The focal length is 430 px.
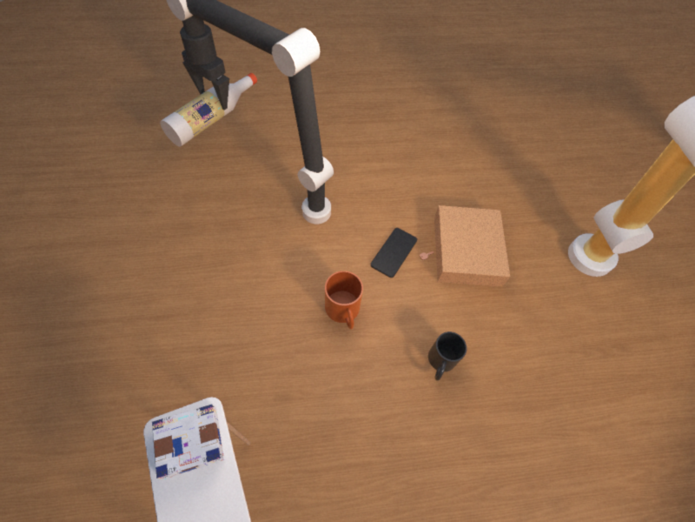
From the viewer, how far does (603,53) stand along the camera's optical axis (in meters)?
1.632

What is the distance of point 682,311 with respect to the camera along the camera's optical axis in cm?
110.0

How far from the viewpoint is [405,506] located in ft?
2.797

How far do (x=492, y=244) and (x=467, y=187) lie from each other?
24.3cm

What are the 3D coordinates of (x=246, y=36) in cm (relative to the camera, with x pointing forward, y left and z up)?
(83.7, 19.8, 43.9)

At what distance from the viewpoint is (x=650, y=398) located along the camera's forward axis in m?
0.984

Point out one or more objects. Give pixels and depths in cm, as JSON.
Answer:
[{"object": "phone", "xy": [393, 252], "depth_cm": 113.6}, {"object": "box", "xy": [470, 246], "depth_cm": 109.9}, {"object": "bottle", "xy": [202, 112], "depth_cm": 111.8}, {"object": "mug", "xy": [343, 293], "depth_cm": 107.5}]

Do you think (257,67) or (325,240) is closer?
(325,240)

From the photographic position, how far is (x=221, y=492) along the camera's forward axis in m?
0.576

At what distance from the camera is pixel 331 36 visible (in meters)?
1.604

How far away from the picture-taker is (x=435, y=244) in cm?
116.5

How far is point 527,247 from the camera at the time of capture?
117.5cm

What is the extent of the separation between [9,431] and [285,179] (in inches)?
34.15

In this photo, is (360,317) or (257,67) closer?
(360,317)

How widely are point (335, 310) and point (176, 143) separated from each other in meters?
0.618

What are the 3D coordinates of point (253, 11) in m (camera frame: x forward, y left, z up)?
(1.660, 0.366, 0.968)

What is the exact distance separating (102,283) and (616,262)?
51.86 inches

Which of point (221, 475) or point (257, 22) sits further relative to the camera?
point (257, 22)
